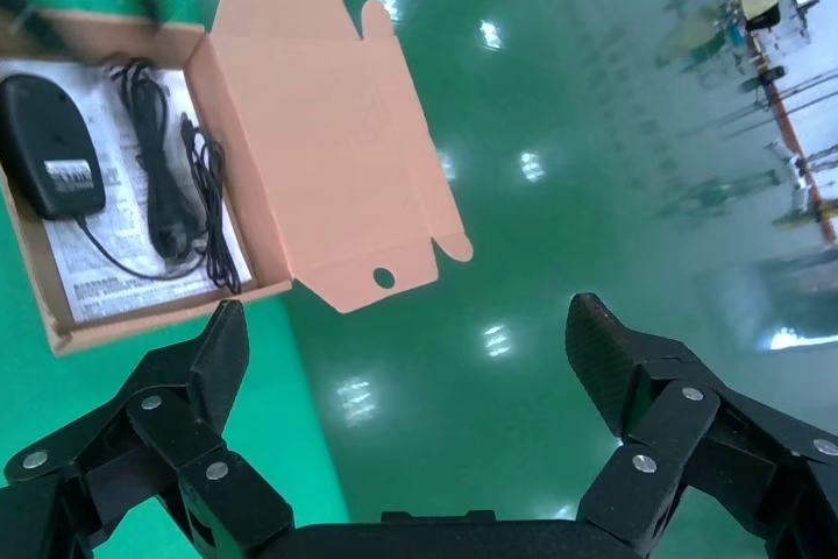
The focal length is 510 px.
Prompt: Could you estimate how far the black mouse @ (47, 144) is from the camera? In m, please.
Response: 0.368 metres

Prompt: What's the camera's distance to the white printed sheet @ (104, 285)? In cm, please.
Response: 38.6 centimetres

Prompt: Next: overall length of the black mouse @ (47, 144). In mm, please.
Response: 112 millimetres

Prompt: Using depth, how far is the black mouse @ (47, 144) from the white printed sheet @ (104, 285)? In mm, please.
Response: 110 millimetres

